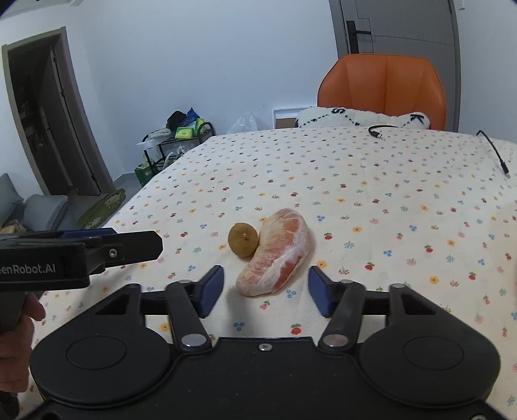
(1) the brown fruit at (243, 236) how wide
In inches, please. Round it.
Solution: Probably around 1 in.
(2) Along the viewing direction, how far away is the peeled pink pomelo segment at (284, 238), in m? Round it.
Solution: Around 0.18 m.
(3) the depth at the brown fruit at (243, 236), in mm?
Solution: Estimated at 191 mm.
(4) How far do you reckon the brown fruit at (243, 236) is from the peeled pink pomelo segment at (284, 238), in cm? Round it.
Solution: About 3 cm apart.
